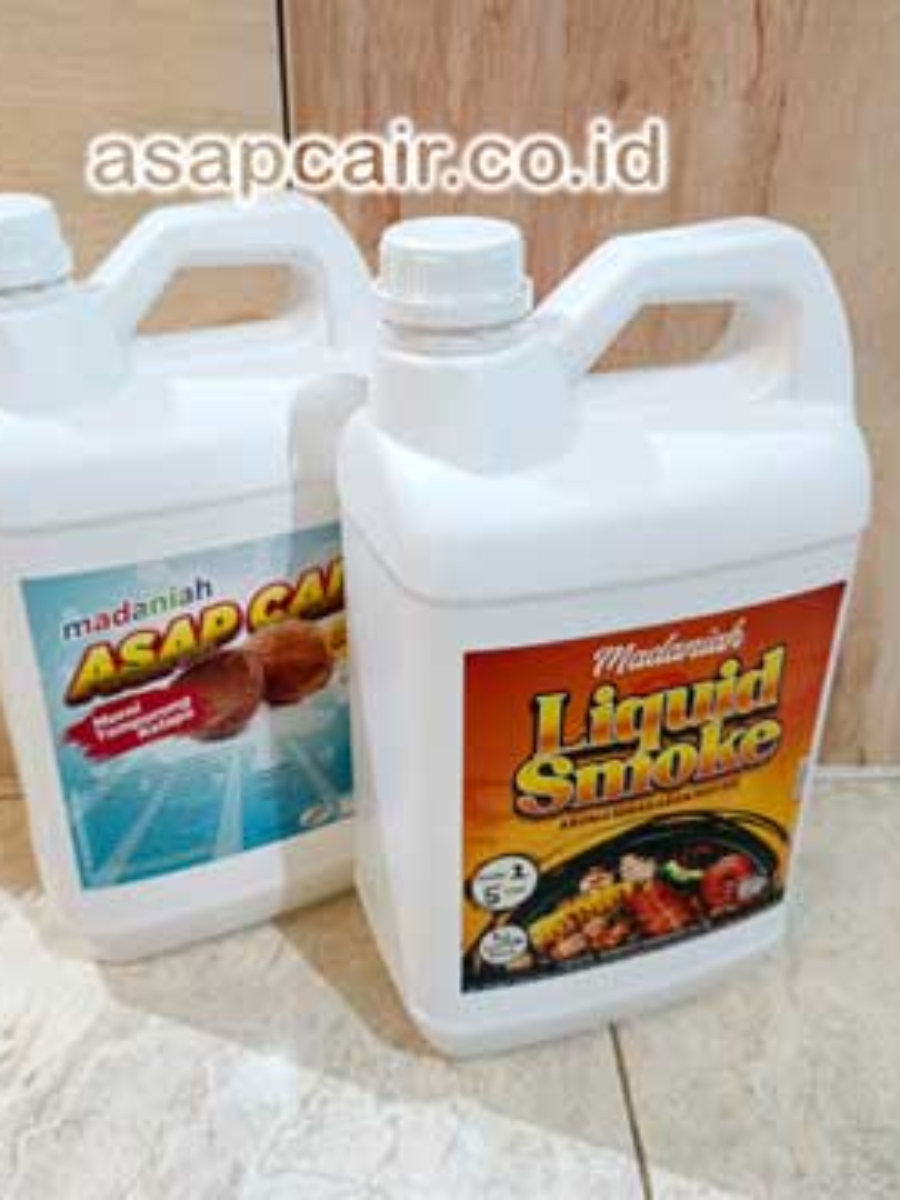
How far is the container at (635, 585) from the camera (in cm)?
43.6
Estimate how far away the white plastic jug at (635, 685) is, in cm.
43.6
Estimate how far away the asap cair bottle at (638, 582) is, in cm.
43.6
